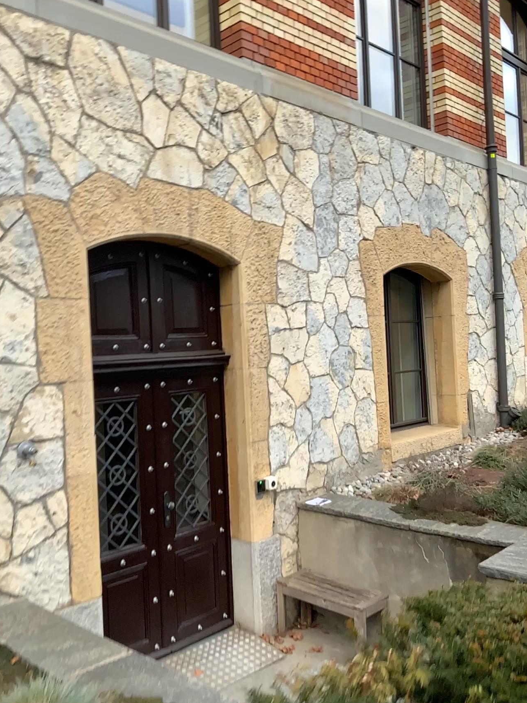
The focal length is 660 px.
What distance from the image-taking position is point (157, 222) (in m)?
4.43

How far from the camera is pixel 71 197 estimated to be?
155 inches

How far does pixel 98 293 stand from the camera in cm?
430

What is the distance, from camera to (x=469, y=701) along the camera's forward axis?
1261 mm

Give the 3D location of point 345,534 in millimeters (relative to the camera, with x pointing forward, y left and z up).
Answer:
(5035, -626, -1393)

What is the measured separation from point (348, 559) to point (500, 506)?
1177 mm

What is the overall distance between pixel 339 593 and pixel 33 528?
7.59 ft

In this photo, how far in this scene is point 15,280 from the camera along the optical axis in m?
3.69

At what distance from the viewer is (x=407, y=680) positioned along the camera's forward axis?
1301mm

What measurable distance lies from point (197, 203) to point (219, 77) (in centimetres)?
100

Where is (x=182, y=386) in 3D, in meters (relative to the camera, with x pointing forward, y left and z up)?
(4.93, 0.61, -0.26)

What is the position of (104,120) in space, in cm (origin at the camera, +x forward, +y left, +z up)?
(414, 101, 148)

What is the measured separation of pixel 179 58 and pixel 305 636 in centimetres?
419

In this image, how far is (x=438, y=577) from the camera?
14.7 ft

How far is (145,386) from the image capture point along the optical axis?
15.3ft

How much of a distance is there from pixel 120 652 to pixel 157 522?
1.81 meters

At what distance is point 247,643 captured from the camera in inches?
194
